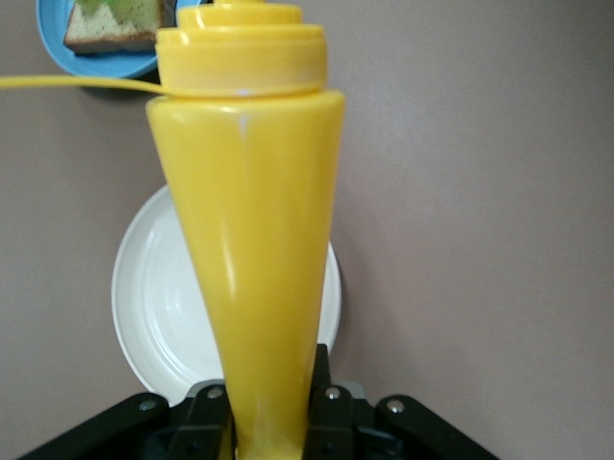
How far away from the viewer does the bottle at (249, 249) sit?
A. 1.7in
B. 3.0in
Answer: B. 3.0in
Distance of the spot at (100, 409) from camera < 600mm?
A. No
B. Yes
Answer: B. Yes
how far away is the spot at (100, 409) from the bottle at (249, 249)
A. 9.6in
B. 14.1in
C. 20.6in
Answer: B. 14.1in
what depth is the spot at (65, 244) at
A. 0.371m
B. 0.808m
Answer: A. 0.371m
